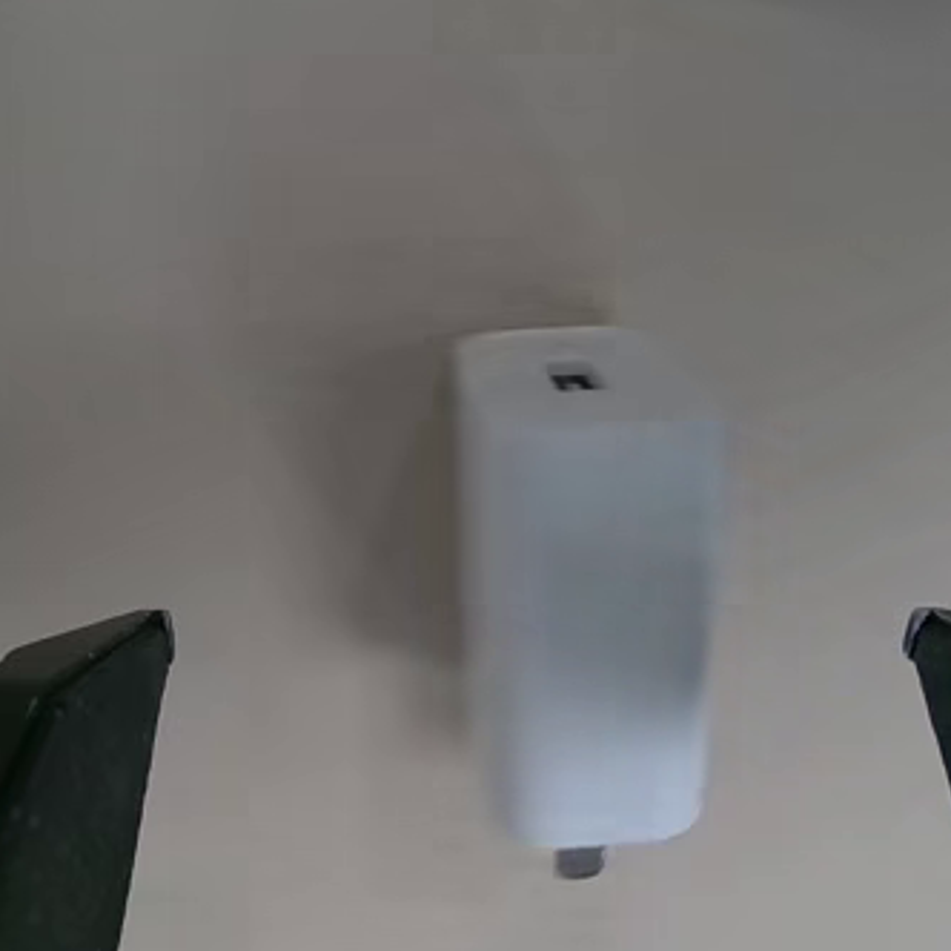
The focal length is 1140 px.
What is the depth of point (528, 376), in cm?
11.4
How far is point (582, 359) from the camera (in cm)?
11.8
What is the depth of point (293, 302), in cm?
12.5
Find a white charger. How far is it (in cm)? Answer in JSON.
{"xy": [588, 436], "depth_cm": 10.1}
